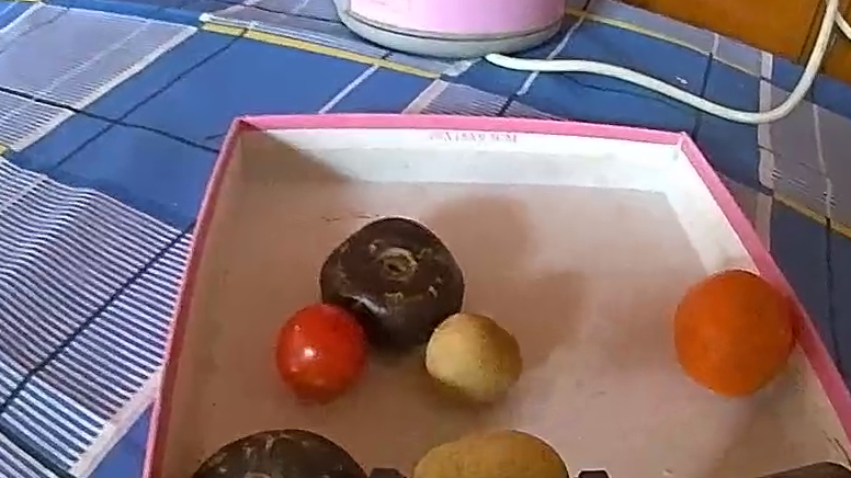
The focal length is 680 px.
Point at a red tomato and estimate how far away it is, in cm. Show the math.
Location: (322, 345)
Opposite edges: (287, 384), (354, 316)
Span in the image = sqrt((354 - 287)**2 + (384 - 316)**2) = 95 px
Physical span ~ 2.7 cm
Depth = focal length * physical span / span in the image = 680 * 2.7 / 95 = 19.3 cm
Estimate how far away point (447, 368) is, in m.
0.18
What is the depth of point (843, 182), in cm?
34.1
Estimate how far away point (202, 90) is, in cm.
31.8
